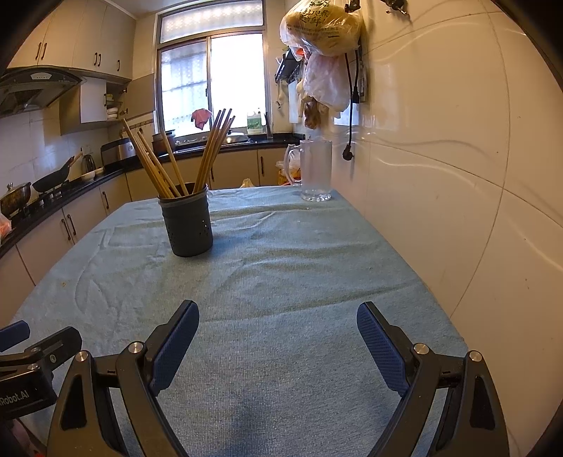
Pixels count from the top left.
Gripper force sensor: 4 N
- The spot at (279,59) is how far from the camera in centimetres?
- 114.0 cm
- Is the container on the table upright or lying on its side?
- Upright
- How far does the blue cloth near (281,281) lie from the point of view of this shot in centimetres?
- 26.9 cm
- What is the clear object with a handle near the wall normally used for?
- Holding and pouring drinks
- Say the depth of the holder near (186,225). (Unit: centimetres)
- 29.6 cm
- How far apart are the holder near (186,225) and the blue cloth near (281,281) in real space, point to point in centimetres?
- 15.9 cm
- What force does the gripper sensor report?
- 4 N
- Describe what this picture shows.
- A robot gripper's black and blue fingers reach over a table with a blue cloth, a dark cup of wooden sticks and a clear jug, with a kitchen behind.
